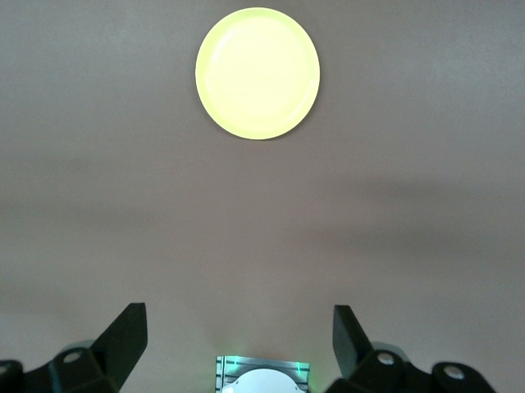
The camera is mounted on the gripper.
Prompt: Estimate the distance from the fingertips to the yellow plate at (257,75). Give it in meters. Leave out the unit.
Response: 0.404

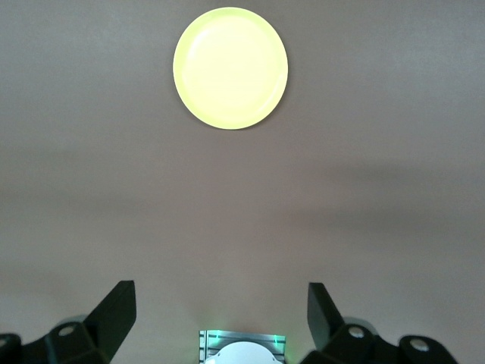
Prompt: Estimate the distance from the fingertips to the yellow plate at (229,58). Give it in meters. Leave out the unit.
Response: 0.410

